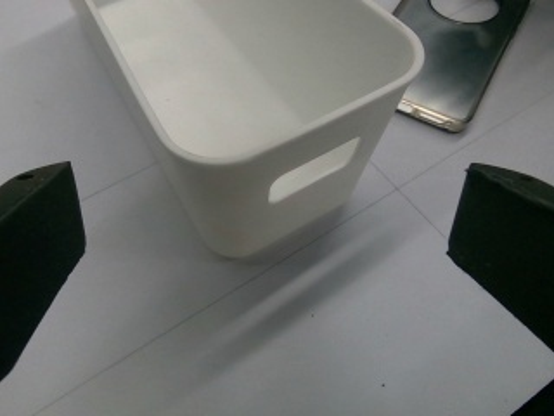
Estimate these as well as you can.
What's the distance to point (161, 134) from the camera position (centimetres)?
About 11.1 cm
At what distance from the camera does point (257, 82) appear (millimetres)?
About 254 mm
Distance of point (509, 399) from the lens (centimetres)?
About 16.9 cm
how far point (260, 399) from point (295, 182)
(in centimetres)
About 11.4 cm
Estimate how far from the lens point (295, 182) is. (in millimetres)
About 218 mm
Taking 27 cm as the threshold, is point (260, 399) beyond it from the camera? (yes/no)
No
